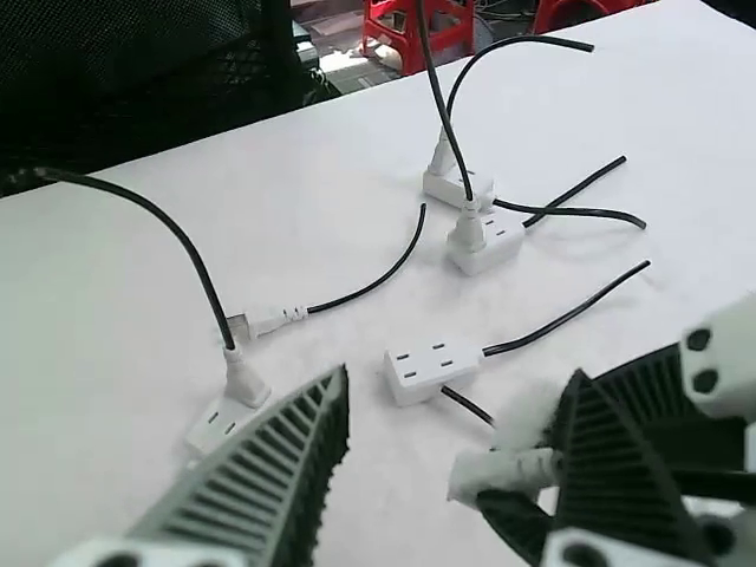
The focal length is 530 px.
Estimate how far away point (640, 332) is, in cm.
32.7
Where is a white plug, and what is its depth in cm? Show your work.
Position in the image: (481, 242)
Edges: (455, 227), (513, 257)
Size in pixels = sqrt((513 - 455)^2 + (257 - 227)^2) = 65 px
Physical size ≈ 4.7 cm
Distance from the camera = focal length * physical size / size in pixels = 530 * 4.7 / 65 = 38.3 cm
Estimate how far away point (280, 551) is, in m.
0.08
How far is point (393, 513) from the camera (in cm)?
26.3
